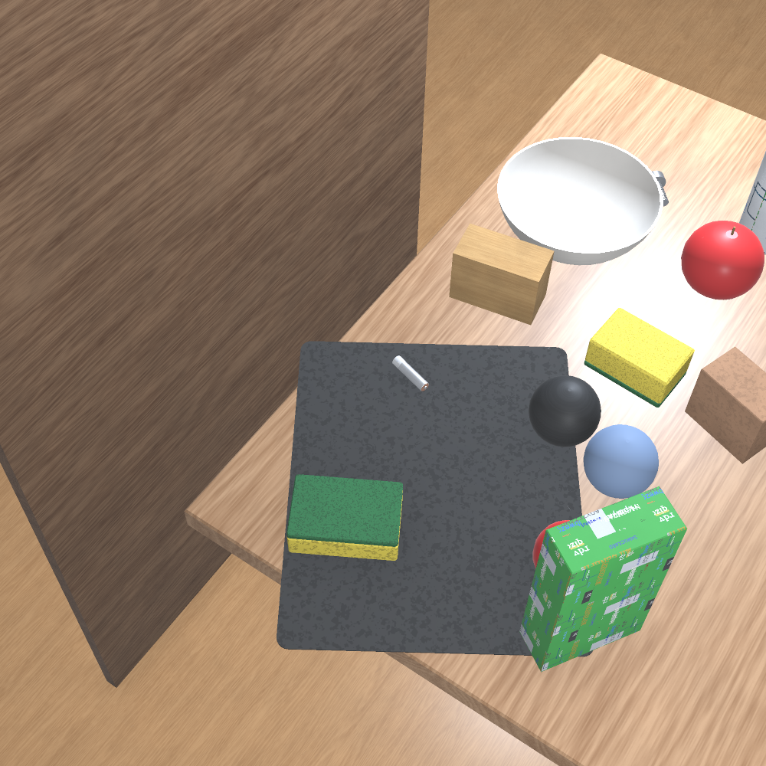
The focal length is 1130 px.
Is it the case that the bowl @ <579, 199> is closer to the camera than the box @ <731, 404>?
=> nope
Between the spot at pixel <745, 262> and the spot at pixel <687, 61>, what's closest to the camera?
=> the spot at pixel <745, 262>
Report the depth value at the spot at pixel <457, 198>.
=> 237.7 centimeters
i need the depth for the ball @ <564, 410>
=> 101.5 centimeters
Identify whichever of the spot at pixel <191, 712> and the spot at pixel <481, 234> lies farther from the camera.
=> the spot at pixel <191, 712>
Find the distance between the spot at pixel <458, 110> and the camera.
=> 254.3 centimeters
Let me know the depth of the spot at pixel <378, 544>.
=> 96.7 centimeters
